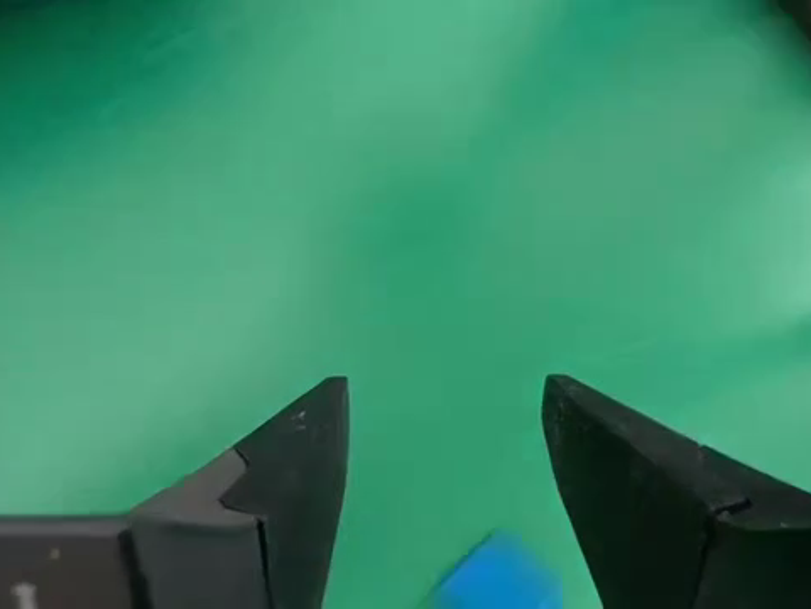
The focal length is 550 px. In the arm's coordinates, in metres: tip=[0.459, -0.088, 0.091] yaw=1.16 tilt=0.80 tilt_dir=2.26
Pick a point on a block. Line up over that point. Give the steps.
Block: at (497, 574)
Going straight down, the gripper lands at: (303, 449)
Offset right in the image ~ 0.077 m
Offset up in the image ~ -0.043 m
Image right, in the arm's axes = (cos(yaw), sin(yaw)) = (cos(1.16), sin(1.16)) = (0.399, 0.917)
Image up, in the arm's axes = (-sin(yaw), cos(yaw)) = (-0.917, 0.399)
Move = offset right * image right + offset up * image up = 0.077 * (0.399, 0.917) + (-0.043) * (-0.917, 0.399) = (0.070, 0.053) m
New position = tip + move = (0.459, -0.088) + (0.070, 0.053) = (0.529, -0.035) m
Distance to move = sqrt(0.070**2 + 0.053**2) = 0.088 m
Lined up before the move (within 0.02 m)? 0.088 >= 0.02, so no
